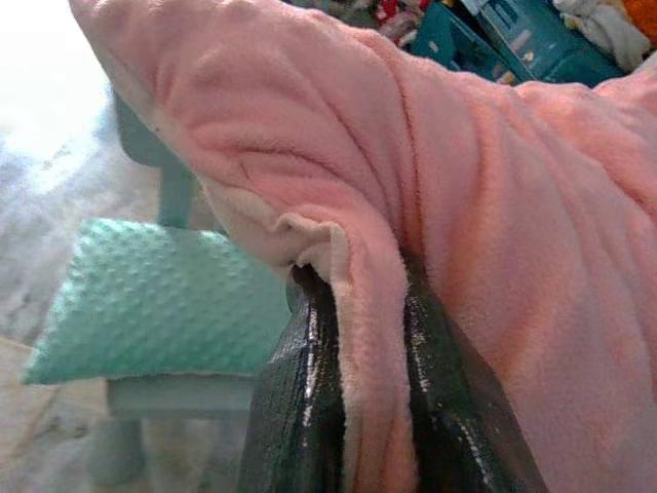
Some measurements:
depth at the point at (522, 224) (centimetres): 9.8
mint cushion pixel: (154, 302)
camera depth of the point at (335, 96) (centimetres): 9.7
